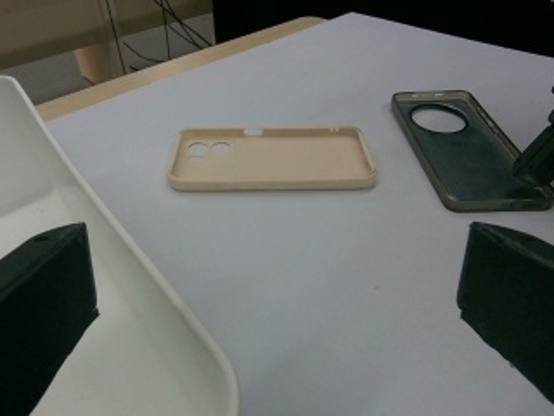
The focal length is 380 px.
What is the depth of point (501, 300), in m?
0.08
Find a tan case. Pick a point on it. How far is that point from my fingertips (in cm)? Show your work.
Where the fingertips would meet: pixel (277, 233), depth ≈ 11.4 cm
Tan case: pixel (272, 156), depth ≈ 33.4 cm
Forward = object depth - fingertip depth = 33.4 - 11.4 = 22.0 cm
Right of the fingertips ≈ 1.5 cm
Down from the fingertips ≈ -5.3 cm
Distance = sqrt(forward^2 + right^2 + down^2) = sqrt(22.0^2 + 1.5^2 + (-5.3)^2) = 22.7 cm
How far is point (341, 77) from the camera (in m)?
0.45
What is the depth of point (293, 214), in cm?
27.9
